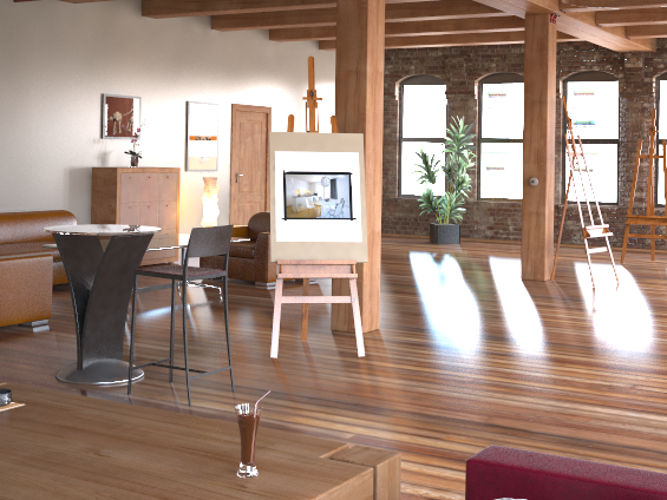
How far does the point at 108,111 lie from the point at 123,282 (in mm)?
6442

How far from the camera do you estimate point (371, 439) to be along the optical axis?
529 centimetres

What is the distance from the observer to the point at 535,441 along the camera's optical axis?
531 cm

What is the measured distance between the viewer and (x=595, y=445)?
5275 mm

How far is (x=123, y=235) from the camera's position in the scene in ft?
20.7

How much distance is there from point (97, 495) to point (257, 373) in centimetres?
415

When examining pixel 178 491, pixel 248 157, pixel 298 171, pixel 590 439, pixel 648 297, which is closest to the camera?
pixel 178 491

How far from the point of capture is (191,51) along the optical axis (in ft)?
45.7

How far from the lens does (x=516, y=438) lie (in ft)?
17.6

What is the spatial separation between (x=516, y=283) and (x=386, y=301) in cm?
225

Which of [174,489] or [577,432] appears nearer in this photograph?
[174,489]

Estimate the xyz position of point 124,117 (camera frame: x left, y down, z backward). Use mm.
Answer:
(2589, -1642, -12827)

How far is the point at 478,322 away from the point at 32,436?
6244 millimetres

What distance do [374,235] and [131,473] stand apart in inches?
224

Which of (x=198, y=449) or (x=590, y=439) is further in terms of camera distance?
(x=590, y=439)

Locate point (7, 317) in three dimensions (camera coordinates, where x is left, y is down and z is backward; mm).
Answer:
(2498, 515, -8076)

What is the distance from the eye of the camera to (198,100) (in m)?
14.1

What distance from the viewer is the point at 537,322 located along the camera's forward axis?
909 centimetres

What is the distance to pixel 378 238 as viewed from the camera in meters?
8.47

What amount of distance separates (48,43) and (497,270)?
607 cm

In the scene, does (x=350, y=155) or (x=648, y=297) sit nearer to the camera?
(x=350, y=155)

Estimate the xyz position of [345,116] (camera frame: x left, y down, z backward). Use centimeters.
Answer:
(-9, -107, -827)

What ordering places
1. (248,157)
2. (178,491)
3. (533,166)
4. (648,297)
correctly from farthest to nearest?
(248,157)
(533,166)
(648,297)
(178,491)
